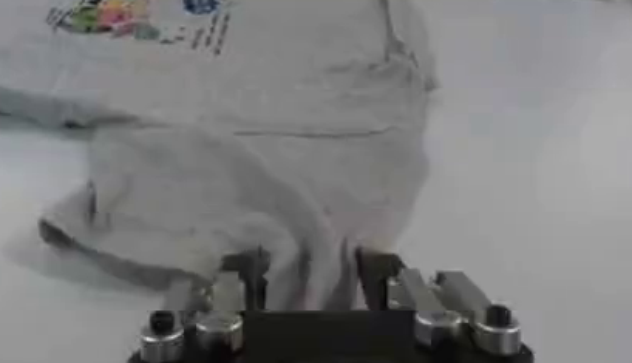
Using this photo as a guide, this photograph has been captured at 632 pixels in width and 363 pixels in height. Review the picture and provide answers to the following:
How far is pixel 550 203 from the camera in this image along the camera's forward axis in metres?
0.284

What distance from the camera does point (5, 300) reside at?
0.195 meters

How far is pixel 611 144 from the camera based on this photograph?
1.123ft

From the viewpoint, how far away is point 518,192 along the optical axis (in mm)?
288

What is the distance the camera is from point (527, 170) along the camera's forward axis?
0.306 metres

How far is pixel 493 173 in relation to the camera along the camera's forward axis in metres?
0.299

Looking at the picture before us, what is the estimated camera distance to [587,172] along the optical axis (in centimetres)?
31.2

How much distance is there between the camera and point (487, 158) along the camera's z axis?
0.312m
